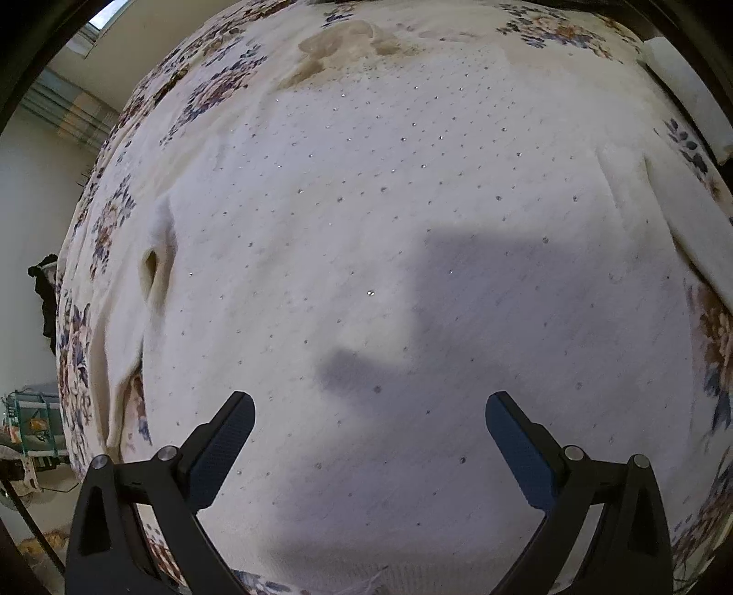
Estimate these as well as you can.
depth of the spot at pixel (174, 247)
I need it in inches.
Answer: 9
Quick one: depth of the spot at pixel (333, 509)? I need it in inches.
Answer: 6
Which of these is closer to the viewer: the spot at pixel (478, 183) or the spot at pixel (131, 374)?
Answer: spot at pixel (478, 183)
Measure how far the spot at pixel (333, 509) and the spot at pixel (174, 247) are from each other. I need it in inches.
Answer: 11
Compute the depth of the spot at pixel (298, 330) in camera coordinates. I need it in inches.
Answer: 7
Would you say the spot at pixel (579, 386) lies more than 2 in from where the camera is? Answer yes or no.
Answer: Yes
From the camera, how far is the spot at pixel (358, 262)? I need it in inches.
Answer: 7
